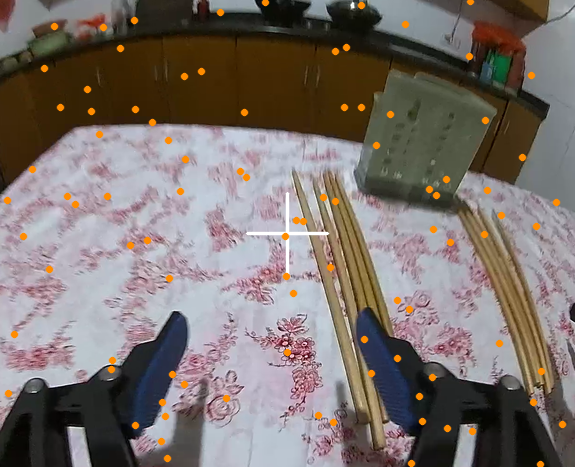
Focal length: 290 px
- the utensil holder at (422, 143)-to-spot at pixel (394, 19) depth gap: 45.2 inches
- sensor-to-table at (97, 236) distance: 8.6 inches
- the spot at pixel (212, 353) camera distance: 6.5 inches
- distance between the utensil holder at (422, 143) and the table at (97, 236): 13.3 inches
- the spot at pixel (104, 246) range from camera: 8.3 inches
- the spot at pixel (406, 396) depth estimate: 2.7 inches
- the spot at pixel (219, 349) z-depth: 6.6 inches
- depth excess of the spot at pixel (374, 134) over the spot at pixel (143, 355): 8.3 inches
